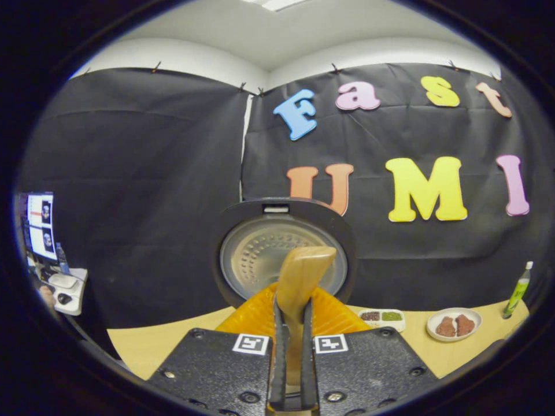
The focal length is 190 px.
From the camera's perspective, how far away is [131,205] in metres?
0.72

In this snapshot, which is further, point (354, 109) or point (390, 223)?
point (354, 109)

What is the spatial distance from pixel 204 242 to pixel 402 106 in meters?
1.28

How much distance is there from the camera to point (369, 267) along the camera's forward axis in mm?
618

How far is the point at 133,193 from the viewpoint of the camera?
0.74 meters

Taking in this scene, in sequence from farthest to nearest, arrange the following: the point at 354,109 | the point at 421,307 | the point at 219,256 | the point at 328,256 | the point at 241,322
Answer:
the point at 354,109 → the point at 421,307 → the point at 219,256 → the point at 328,256 → the point at 241,322

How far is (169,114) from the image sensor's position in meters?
0.89

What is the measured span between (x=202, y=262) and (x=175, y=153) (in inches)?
28.24

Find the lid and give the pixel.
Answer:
(283, 254)

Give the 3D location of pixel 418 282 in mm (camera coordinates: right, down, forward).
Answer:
(544, 330, 509)

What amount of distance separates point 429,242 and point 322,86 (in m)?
1.04

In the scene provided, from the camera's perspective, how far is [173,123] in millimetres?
928

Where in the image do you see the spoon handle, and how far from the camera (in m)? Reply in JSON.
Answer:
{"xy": [300, 274], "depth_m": 0.104}

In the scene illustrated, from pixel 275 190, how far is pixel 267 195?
4.5 cm

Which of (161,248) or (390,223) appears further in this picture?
(161,248)

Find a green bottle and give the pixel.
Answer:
[518,289]

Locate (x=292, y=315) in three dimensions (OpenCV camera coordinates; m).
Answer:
(0.008, 0.078, 0.100)

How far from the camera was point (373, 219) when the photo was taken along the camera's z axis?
0.65m

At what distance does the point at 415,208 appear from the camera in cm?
58.6

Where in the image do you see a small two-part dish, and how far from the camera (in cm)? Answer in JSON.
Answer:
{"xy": [381, 316], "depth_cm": 42.7}

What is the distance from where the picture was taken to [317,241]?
0.23 m
